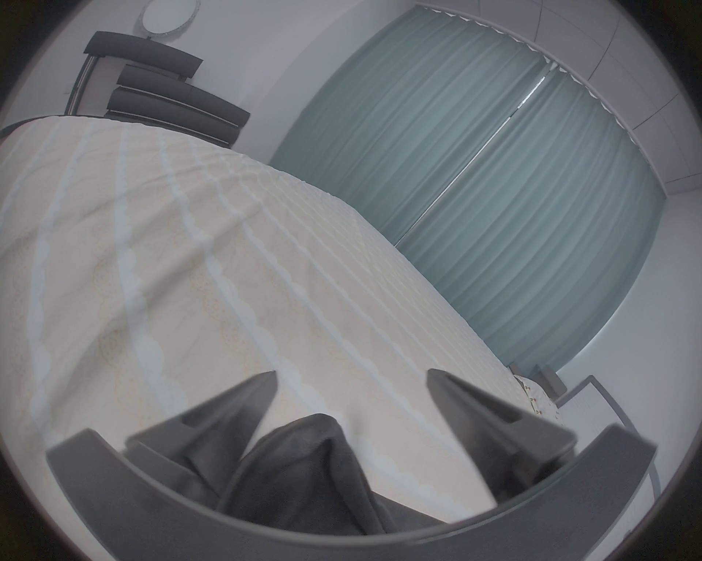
Depth of the point at (470, 219) from the viewer? (in inches) No need to be exact. Digits only. Answer: 45
Would you say the point at (211, 376) sits under 2 in away from the camera? Answer: No
Depth of the point at (328, 142) from the viewer? (in inches) No need to be exact. Digits only. Answer: 59
Who is nearer to the camera, the point at (353, 443) or the point at (436, 416)? Answer: point at (353, 443)
How far away does the point at (284, 351) sit from the point where this was shot? (in inches) No need to be exact. Digits only. Answer: 6
Let me know the depth of the point at (226, 322). (in inches) No need to be exact. Digits only. Answer: 5
